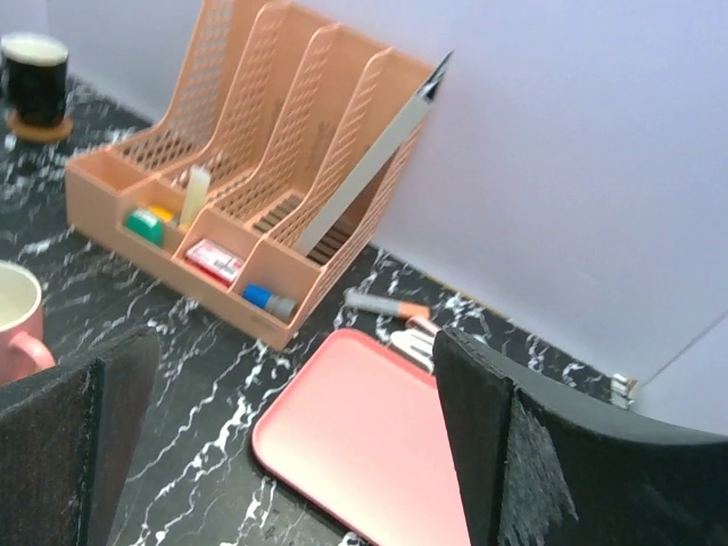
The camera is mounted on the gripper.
Hey, which is nearer the camera, the spot at (698, 396) or the spot at (93, 491)?
It looks like the spot at (93, 491) is nearer.

Tell me if the spot at (595, 340) is nearer to the camera than 30 cm.
No.

Is the spot at (447, 472) in front of the spot at (73, 131), as seen from the camera?
Yes.

how far away is the spot at (81, 286) from the camera in this shot
53.3 cm or so.

